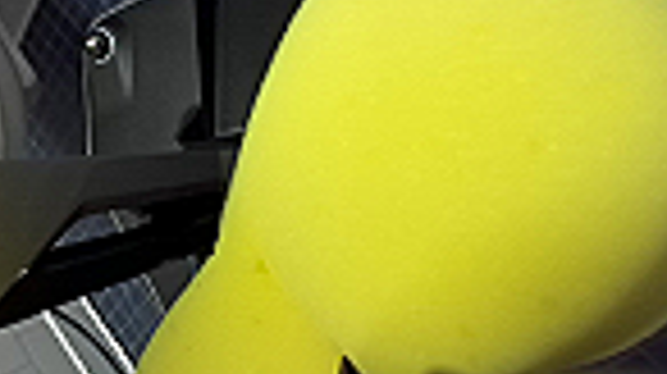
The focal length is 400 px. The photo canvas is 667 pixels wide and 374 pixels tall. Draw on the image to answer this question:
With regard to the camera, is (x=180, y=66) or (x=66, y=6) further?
(x=66, y=6)

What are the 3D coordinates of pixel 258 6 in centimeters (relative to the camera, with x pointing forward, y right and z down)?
(54.6, -10.4, -24.8)

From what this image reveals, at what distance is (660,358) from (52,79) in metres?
1.37

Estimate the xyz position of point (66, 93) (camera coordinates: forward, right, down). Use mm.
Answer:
(997, -692, -243)

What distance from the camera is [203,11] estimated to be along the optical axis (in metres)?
0.55

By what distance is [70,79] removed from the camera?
98.6 centimetres

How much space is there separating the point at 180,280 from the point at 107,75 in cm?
33.6

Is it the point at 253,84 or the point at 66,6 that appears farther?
the point at 66,6

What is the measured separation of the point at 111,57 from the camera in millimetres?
588

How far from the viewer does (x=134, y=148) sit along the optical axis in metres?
0.58

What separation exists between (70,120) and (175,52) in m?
0.65

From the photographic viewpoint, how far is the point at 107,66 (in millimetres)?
596

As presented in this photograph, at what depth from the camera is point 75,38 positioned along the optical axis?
38.00 inches

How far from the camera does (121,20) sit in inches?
23.24

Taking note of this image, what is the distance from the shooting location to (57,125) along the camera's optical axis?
3.359 ft

